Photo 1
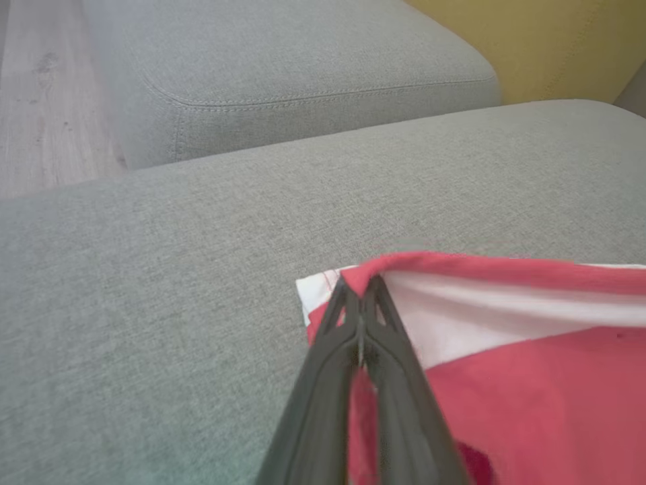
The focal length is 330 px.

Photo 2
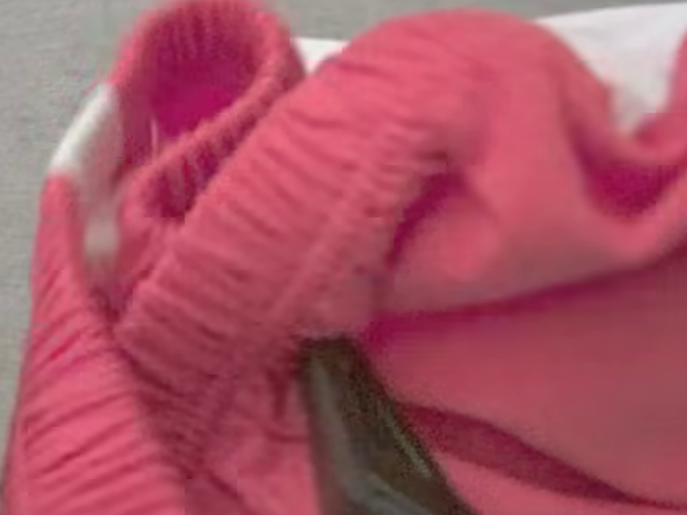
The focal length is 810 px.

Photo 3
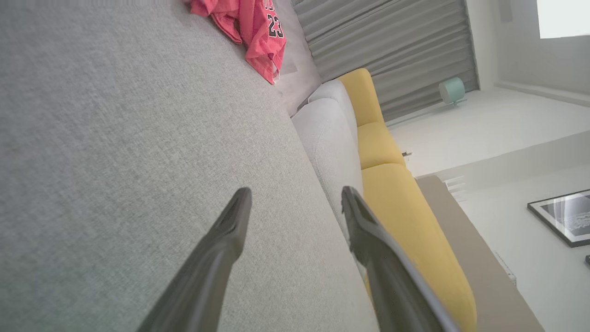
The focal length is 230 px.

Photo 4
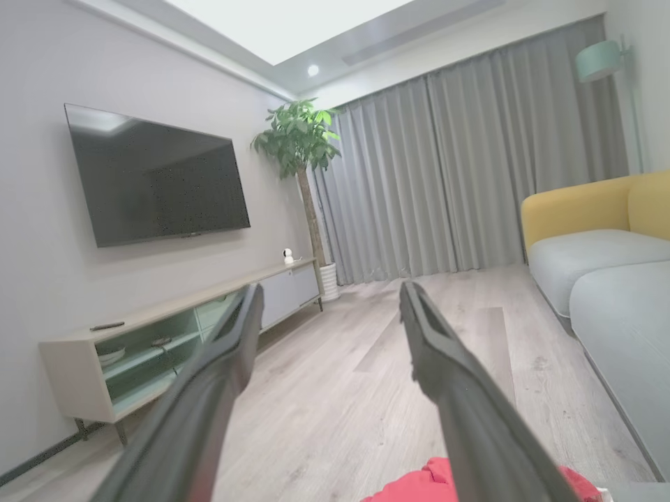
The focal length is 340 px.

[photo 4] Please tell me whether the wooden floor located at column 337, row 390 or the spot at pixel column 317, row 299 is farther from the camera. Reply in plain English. Of the wooden floor located at column 337, row 390 and the spot at pixel column 317, row 299, the more remote from the camera is the spot at pixel column 317, row 299.
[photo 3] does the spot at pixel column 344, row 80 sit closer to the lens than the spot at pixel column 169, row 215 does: no
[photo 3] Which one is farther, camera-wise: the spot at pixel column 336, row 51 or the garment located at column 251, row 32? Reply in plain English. Looking at the spot at pixel column 336, row 51 and the garment located at column 251, row 32, the one further back is the spot at pixel column 336, row 51.
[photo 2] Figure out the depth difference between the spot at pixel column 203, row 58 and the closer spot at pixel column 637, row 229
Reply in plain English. From the viewpoint, the spot at pixel column 203, row 58 is farther than the spot at pixel column 637, row 229 by approximately 0.021 meters.
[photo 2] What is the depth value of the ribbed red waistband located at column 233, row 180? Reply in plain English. From the lens, the ribbed red waistband located at column 233, row 180 is about 0.098 meters away.
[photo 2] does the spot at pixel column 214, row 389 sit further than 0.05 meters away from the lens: yes
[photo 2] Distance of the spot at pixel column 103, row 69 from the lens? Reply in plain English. Looking through the camera, the spot at pixel column 103, row 69 is about 0.200 meters away.
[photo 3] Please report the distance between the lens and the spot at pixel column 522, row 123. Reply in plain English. Along the camera's viewing axis, the spot at pixel column 522, row 123 is 1.931 meters out.
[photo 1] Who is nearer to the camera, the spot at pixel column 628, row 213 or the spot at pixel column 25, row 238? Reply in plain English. Between the spot at pixel column 628, row 213 and the spot at pixel column 25, row 238, the lens is nearest to the spot at pixel column 25, row 238.
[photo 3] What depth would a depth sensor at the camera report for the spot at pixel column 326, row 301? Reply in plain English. The camera sees the spot at pixel column 326, row 301 at a depth of 0.297 meters.
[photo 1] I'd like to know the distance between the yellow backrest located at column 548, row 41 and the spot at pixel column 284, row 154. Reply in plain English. A straight line from the yellow backrest located at column 548, row 41 to the spot at pixel column 284, row 154 would be 0.537 meters long.
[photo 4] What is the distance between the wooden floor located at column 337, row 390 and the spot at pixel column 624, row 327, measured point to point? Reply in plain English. The straight-line distance between the wooden floor located at column 337, row 390 and the spot at pixel column 624, row 327 is 1.106 meters.
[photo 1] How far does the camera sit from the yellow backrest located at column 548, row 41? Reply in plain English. From where the picture was taken, the yellow backrest located at column 548, row 41 is about 0.496 meters away.
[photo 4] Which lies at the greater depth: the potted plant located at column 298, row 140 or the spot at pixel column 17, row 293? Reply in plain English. Comparing how far the potted plant located at column 298, row 140 and the spot at pixel column 17, row 293 are from the camera, the farther is the potted plant located at column 298, row 140.
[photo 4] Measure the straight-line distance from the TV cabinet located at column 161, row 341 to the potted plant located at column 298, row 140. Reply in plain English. The real-world distance between the TV cabinet located at column 161, row 341 and the potted plant located at column 298, row 140 is approximately 2.113 meters.
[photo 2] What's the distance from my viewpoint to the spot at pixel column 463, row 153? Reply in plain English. The spot at pixel column 463, row 153 appears at a camera distance of 0.096 meters.
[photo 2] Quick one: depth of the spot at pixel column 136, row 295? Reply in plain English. The spot at pixel column 136, row 295 lies at roughly 0.101 meters from the camera.
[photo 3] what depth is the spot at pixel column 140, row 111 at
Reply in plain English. Relative to the camera, the spot at pixel column 140, row 111 sits at a depth of 0.141 meters.
